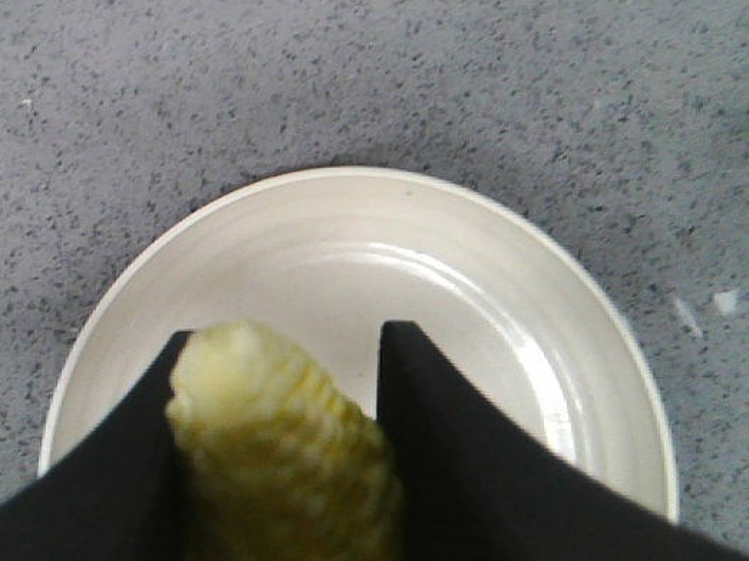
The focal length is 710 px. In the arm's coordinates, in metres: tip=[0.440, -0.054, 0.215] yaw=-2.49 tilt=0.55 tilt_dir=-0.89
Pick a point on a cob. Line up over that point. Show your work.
Cob: at (280, 442)
Where the gripper would land: (295, 369)
Error right in the picture ~ -0.003 m
Error up in the picture ~ -0.007 m
Picture right, in the arm's axes = (cos(yaw), sin(yaw)) = (cos(-2.49), sin(-2.49)) = (-0.795, -0.606)
Picture up, in the arm's axes = (-sin(yaw), cos(yaw)) = (0.606, -0.795)
Move = error right * picture right + error up * picture up = -0.003 * (-0.795, -0.606) + (-0.007) * (0.606, -0.795) = (-0.002, 0.007) m
New position = tip + move = (0.440, -0.054) + (-0.002, 0.007) = (0.438, -0.047) m
Length of the move = sqrt((-0.002)**2 + 0.007**2) = 0.007 m
Already lined up (within 0.02 m)? 0.007 < 0.02, so yes
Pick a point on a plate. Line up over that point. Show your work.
Plate: at (465, 270)
Where the gripper would land: (295, 369)
Error right in the picture ~ 0.060 m
Error up in the picture ~ 0.025 m
Picture right, in the arm's axes = (cos(yaw), sin(yaw)) = (cos(-2.49), sin(-2.49)) = (-0.795, -0.606)
Picture up, in the arm's axes = (-sin(yaw), cos(yaw)) = (0.606, -0.795)
Move = error right * picture right + error up * picture up = 0.060 * (-0.795, -0.606) + 0.025 * (0.606, -0.795) = (-0.033, -0.056) m
New position = tip + move = (0.440, -0.054) + (-0.033, -0.056) = (0.407, -0.110) m
Length of the move = sqrt((-0.033)**2 + (-0.056)**2) = 0.065 m
Already lined up (within 0.02 m)? 0.065 >= 0.02, so no
